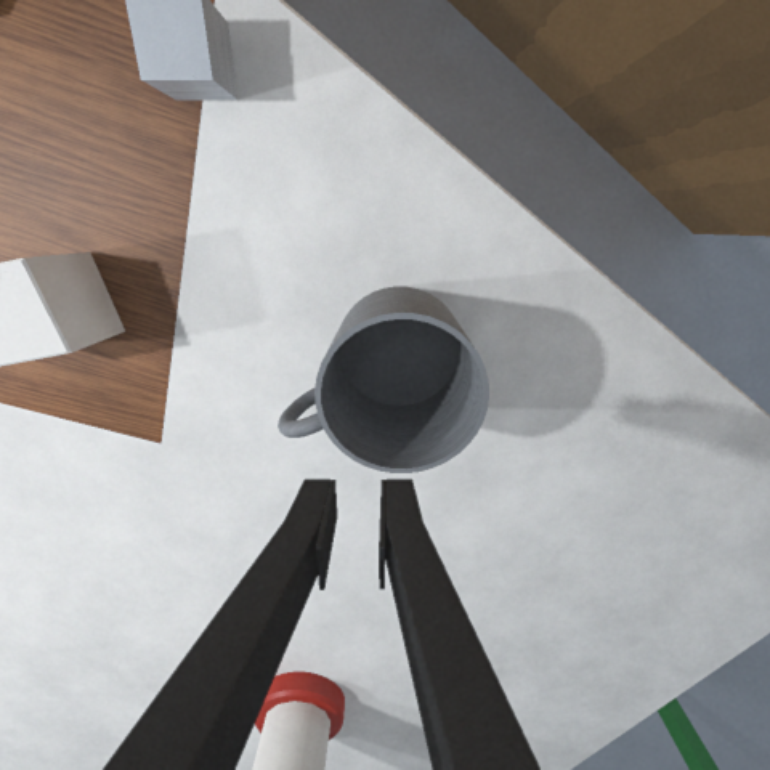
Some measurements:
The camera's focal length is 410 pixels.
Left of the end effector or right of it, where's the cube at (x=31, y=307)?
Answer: left
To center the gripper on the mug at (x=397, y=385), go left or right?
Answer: right
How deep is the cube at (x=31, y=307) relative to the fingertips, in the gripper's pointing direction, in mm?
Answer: approximately 110 mm
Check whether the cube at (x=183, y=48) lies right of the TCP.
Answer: no
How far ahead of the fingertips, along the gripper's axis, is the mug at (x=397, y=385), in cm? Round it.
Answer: approximately 16 cm
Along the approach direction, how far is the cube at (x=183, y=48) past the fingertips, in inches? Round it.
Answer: approximately 5 in
